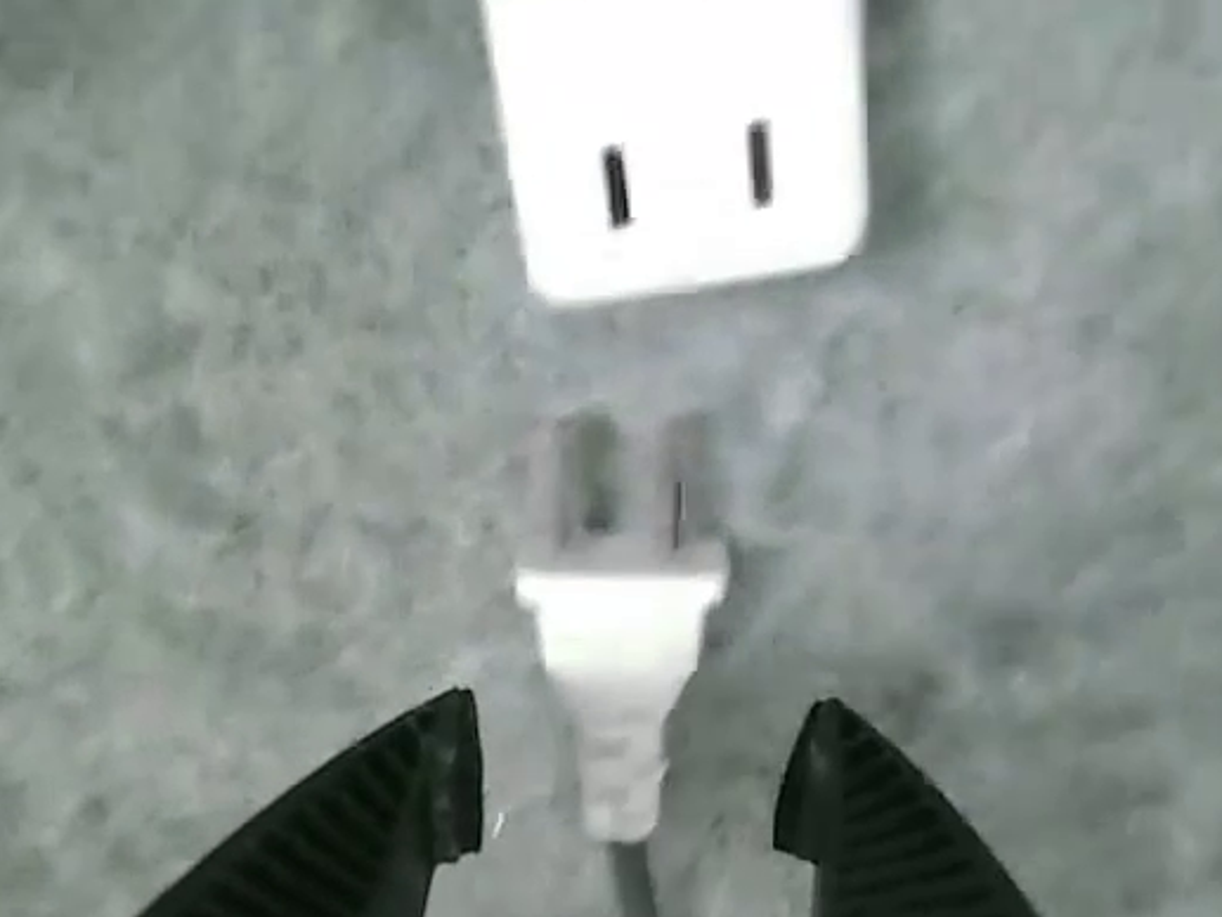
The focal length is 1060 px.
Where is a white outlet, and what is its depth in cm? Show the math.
Pixel: (684, 126)
Edges: (507, 148), (864, 142)
Apparent span = sqrt((864 - 507)^2 + (148 - 142)^2) = 357 px
Actual span ≈ 3.1 cm
Distance from the camera = focal length * actual span / apparent span = 1060 * 3.1 / 357 = 9.2 cm
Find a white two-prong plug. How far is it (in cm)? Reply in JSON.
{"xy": [622, 575], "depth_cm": 12.9}
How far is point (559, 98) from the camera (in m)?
0.093
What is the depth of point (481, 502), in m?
0.132
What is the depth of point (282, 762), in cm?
15.4
